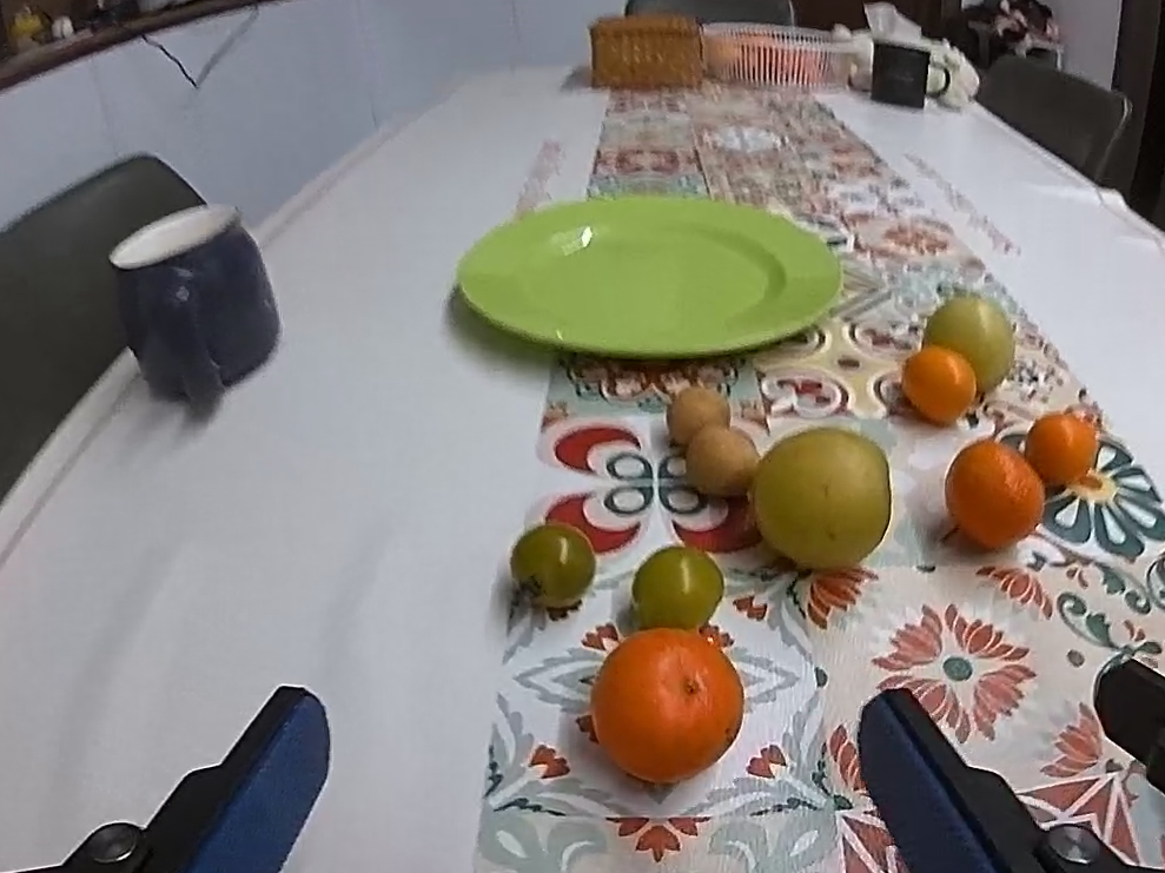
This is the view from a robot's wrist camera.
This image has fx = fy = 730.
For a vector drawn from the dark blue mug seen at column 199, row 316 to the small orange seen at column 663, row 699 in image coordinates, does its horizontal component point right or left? right
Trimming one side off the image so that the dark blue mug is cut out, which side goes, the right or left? left
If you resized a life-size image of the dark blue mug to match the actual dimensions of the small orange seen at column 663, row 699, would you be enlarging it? no
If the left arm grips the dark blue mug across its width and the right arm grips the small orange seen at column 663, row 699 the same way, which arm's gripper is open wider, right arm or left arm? left arm
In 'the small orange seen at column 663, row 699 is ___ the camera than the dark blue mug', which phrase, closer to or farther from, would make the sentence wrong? farther from
